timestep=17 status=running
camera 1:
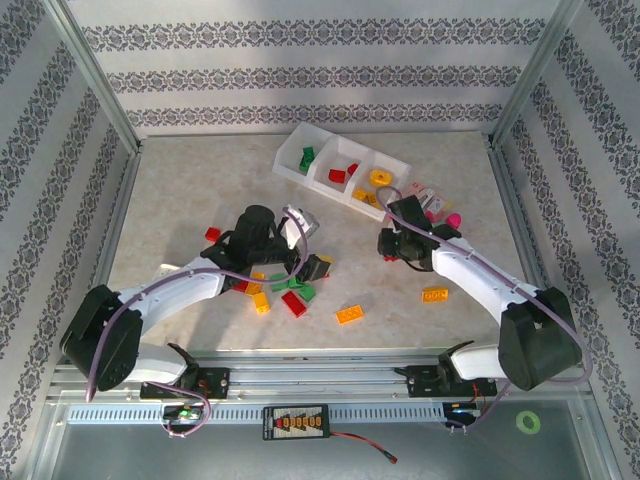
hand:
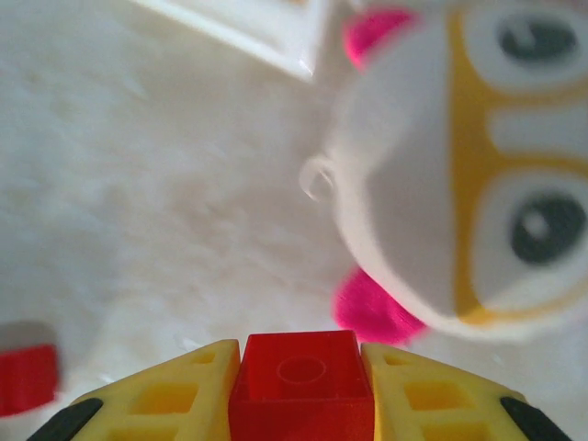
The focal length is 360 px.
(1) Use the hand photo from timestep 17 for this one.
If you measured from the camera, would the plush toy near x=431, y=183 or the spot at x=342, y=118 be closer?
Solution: The plush toy near x=431, y=183, by the look of it.
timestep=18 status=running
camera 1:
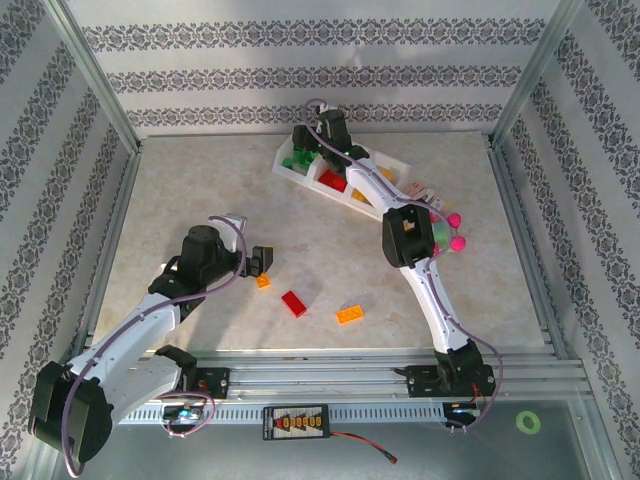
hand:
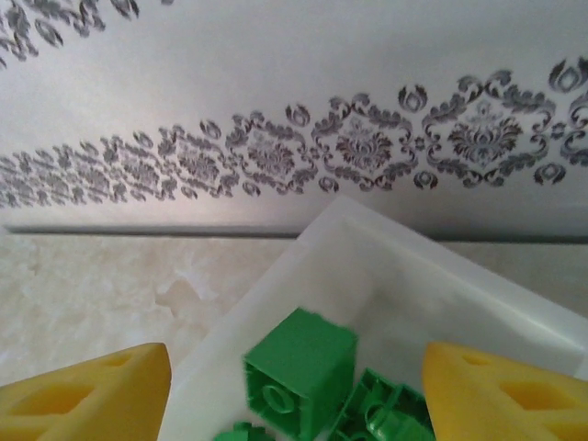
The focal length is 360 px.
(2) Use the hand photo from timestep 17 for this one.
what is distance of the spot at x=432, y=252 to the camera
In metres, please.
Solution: 0.109 m or so.
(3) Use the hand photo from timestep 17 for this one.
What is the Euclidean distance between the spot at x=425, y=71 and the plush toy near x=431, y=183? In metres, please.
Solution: Straight line: 0.035 m.
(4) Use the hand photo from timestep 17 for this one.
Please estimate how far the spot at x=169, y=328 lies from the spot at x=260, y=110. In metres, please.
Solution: roughly 0.127 m
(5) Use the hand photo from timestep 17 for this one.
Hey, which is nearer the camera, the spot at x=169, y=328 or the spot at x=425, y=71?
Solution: That would be the spot at x=425, y=71.
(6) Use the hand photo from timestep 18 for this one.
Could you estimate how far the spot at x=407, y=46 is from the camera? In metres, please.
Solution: About 0.148 m.
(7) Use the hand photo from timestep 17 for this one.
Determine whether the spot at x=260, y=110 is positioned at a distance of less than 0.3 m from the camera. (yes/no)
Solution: yes
